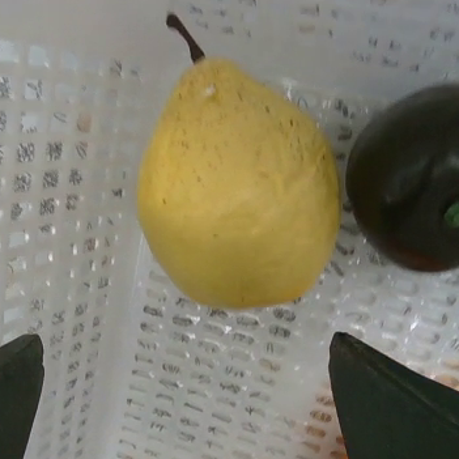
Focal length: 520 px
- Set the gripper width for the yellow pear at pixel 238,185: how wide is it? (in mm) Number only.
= 72
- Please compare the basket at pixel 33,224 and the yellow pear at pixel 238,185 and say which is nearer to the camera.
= yellow pear
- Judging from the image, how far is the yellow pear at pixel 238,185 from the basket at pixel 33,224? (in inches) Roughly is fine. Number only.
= 3
